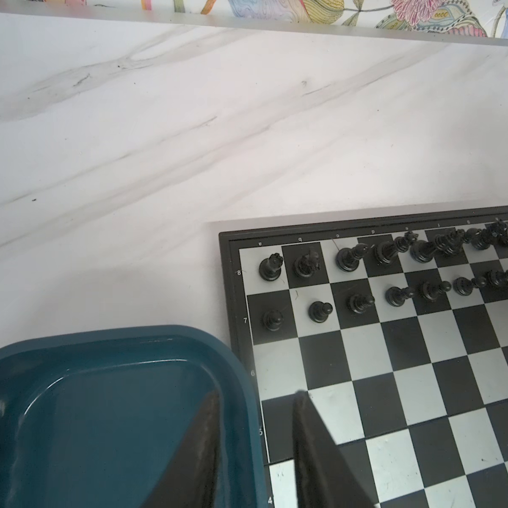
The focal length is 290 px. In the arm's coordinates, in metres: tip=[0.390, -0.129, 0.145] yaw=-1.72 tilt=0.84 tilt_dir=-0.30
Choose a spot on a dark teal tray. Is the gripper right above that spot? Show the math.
Dark teal tray: pixel (56, 426)
Going straight down, the gripper lands at: (233, 391)
Error right in the picture ≈ -0.114 m
Error up in the picture ≈ -0.021 m
Picture right, in the arm's axes = (cos(yaw), sin(yaw)) = (cos(-1.72), sin(-1.72)) = (-0.149, -0.989)
Picture up, in the arm's axes = (-sin(yaw), cos(yaw)) = (0.989, -0.149)
Move = error right × picture right + error up × picture up = -0.114 × (-0.149, -0.989) + (-0.021) × (0.989, -0.149) = (-0.004, 0.116) m
Goal = tip + move = (0.390, -0.129) + (-0.004, 0.116) = (0.386, -0.013) m
Length of the move = √((-0.004)² + 0.116²) = 0.116 m
Lined up (within 0.02 m)? 0.116 ≥ 0.02, so no
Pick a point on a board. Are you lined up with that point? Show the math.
Board: pixel (454, 390)
Going straight down, the gripper lands at: (233, 391)
Error right in the picture ≈ 0.180 m
Error up in the picture ≈ -0.006 m
Picture right, in the arm's axes = (cos(yaw), sin(yaw)) = (cos(-1.72), sin(-1.72)) = (-0.149, -0.989)
Picture up, in the arm's axes = (-sin(yaw), cos(yaw)) = (0.989, -0.149)
Move = error right × picture right + error up × picture up = 0.180 × (-0.149, -0.989) + (-0.006) × (0.989, -0.149) = (-0.033, -0.177) m
Goal = tip + move = (0.390, -0.129) + (-0.033, -0.177) = (0.357, -0.306) m
Length of the move = √((-0.033)² + (-0.177)²) = 0.180 m
Lined up (within 0.02 m)? 0.180 ≥ 0.02, so no
